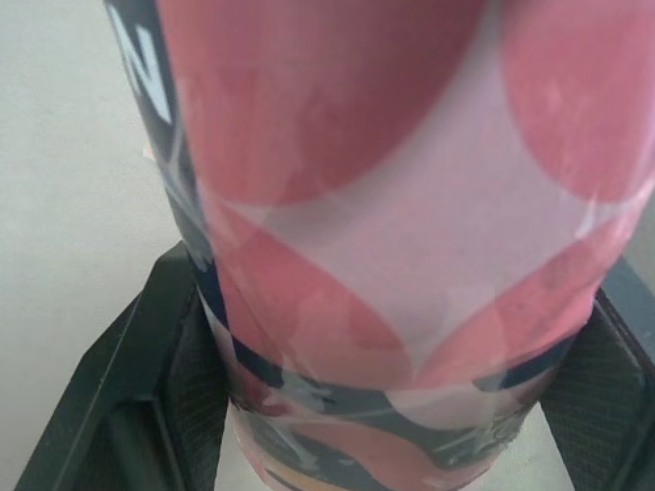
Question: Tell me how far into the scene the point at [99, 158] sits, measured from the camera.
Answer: The range from the camera to the point at [99, 158] is 12.6 centimetres.

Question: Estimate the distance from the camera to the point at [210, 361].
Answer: In camera coordinates, the point at [210, 361] has a depth of 7.2 centimetres.

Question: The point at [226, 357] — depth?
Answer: The point at [226, 357] lies at roughly 7.0 centimetres from the camera.

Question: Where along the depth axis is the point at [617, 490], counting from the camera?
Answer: The scene depth at the point at [617, 490] is 6.5 centimetres.

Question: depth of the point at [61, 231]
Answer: The point at [61, 231] sits 12.0 centimetres from the camera.

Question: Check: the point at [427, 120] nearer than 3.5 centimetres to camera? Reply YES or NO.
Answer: NO

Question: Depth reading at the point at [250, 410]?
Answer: The estimated depth of the point at [250, 410] from the camera is 7.2 centimetres.

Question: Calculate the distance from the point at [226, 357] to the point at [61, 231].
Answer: The 3D distance between the point at [226, 357] and the point at [61, 231] comes to 7.2 centimetres.

